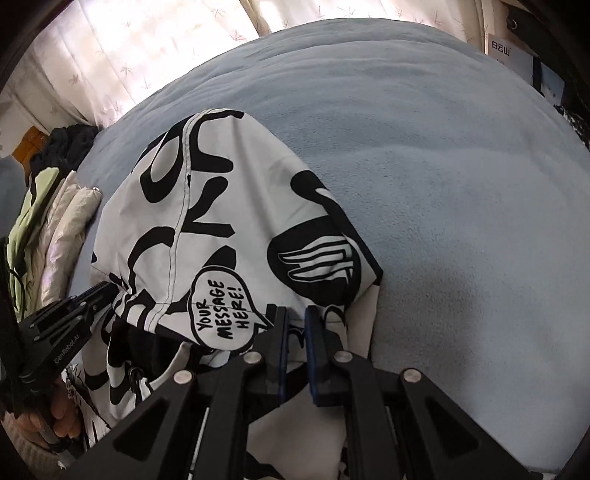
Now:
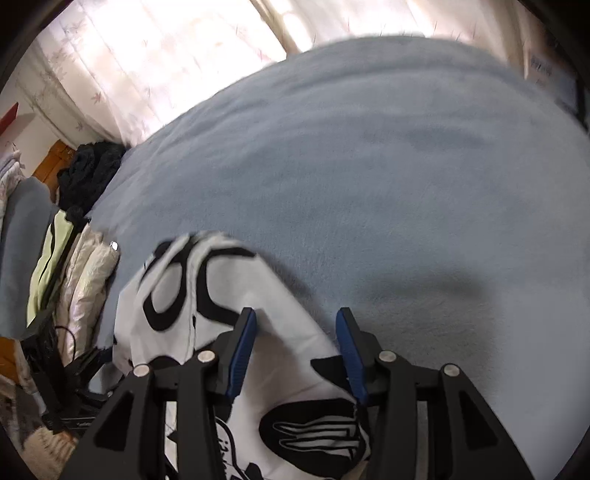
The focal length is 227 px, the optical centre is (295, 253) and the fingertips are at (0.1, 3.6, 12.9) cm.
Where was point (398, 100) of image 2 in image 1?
[361, 54]
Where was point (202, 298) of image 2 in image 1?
[195, 155]
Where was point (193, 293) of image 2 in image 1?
[187, 153]
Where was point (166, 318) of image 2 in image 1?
[162, 186]
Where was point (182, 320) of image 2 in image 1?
[178, 184]
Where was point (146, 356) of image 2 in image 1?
[139, 232]
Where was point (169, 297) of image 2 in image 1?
[167, 164]
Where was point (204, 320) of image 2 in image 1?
[198, 175]
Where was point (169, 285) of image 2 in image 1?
[167, 153]
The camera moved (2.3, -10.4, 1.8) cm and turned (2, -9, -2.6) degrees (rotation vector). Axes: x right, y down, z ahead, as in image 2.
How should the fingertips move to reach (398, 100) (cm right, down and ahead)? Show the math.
Same point in image 1: (361, 54)
Lens distortion: too large to triangulate
Depth by eye ~ 20.4 cm
Right of the camera ~ 12.2 cm
Down from the camera ~ -18.3 cm
From the fingertips = (right, down, depth) - fingertips = (12.2, -18.3, 20.4) - (0.1, 3.6, 12.9) = (12.1, -21.9, 7.5) cm
Between the fingers? no
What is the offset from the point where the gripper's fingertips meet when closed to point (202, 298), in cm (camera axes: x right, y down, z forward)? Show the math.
Same point in image 1: (195, 155)
Lens distortion: too large to triangulate
Depth by eye ~ 14.5 cm
Right of the camera ~ -6.4 cm
Down from the camera ~ 3.1 cm
From the fingertips = (right, down, depth) - fingertips = (-6.4, 3.1, 14.5) - (0.1, 3.6, 12.9) = (-6.5, -0.5, 1.6) cm
Between the fingers? no
